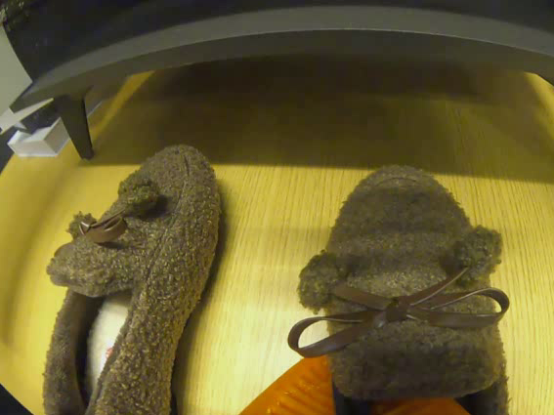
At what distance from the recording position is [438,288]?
102mm

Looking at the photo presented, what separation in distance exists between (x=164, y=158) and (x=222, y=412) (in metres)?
0.179

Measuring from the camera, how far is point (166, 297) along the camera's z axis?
14.6 cm

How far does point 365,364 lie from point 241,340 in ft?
0.295

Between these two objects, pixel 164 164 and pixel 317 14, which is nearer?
pixel 317 14

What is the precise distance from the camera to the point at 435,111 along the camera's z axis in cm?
24.3

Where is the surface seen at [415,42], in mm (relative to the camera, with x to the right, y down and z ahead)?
(57, -86, 112)

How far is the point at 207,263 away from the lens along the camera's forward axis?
17.6cm

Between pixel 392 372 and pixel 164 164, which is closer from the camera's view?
pixel 392 372

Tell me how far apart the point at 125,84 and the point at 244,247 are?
397 millimetres

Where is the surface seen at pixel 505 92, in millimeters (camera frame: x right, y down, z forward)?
(236, -148, 247)

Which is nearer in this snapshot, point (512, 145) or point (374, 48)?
point (374, 48)

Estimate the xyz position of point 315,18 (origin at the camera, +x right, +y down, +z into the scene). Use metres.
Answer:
(0.012, -0.109, 0.131)

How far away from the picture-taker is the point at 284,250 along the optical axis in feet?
0.630

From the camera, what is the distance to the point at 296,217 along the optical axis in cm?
20.5

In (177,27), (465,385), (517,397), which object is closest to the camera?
(465,385)

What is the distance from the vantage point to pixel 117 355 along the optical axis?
0.116 m

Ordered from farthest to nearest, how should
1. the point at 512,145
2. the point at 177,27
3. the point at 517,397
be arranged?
the point at 512,145
the point at 177,27
the point at 517,397

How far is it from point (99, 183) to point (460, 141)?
1.089 feet

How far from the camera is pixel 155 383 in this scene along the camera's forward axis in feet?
0.409

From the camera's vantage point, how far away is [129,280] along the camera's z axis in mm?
137

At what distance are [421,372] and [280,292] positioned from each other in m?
0.103

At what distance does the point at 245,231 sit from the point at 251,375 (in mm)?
103
